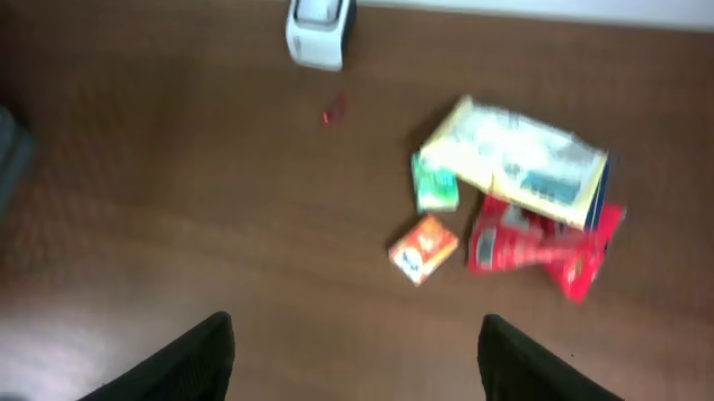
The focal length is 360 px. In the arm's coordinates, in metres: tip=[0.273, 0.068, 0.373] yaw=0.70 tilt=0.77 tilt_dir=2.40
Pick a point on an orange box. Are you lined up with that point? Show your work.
Orange box: pixel (425, 246)
Where the gripper would land if lowered vertically: (391, 326)
Gap right in the image ≈ 0.046 m
Gap up in the image ≈ 0.095 m
Image right, in the arm's axes = (cos(yaw), sin(yaw)) = (cos(0.70), sin(0.70)) = (0.765, 0.644)
Image up, in the arm's axes = (-sin(yaw), cos(yaw)) = (-0.644, 0.765)
Move = gap right × image right + gap up × image up = 0.046 × (0.765, 0.644) + 0.095 × (-0.644, 0.765) = (-0.026, 0.102) m
New position = tip + move = (0.273, 0.068) + (-0.026, 0.102) = (0.247, 0.170) m
Distance to move = √((-0.026)² + 0.102²) = 0.105 m
Lined up (within 0.02 m)? 0.105 ≥ 0.02, so no
